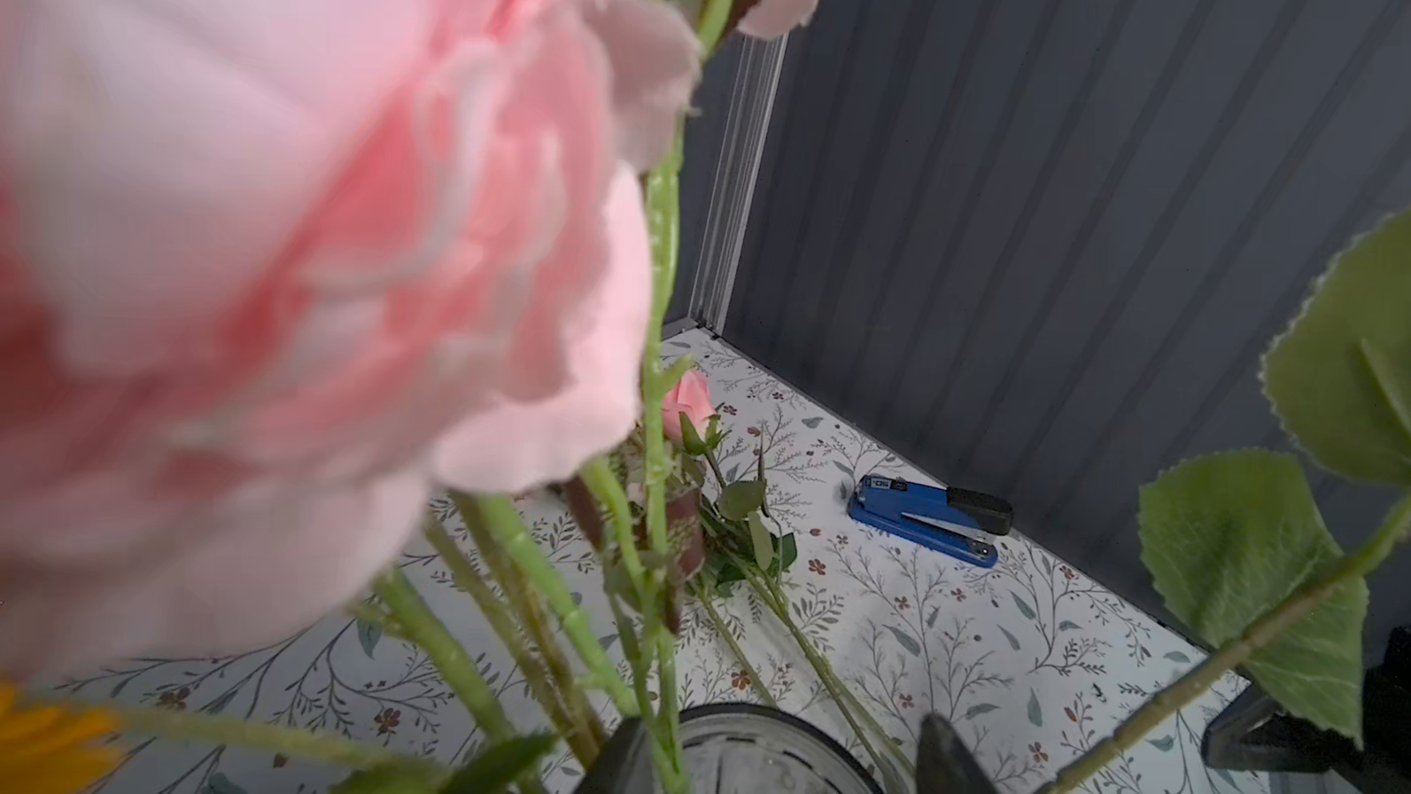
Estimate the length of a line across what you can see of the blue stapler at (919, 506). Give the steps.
Real size ≈ 13.6 cm
Opposite edges: (857, 484), (994, 534)
Size in pixels = sqrt((994 - 857)^2 + (534 - 484)^2) = 146 px
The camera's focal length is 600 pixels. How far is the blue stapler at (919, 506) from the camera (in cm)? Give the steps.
Depth = focal length * real size / size in pixels = 600 * 13.6 / 146 = 55.9 cm
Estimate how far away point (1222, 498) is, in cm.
15.9
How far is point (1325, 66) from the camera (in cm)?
44.9
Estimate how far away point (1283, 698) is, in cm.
13.7
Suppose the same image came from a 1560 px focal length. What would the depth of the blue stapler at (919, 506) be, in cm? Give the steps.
Depth = focal length * real size / size in pixels = 1560 * 13.6 / 146 = 145.3 cm
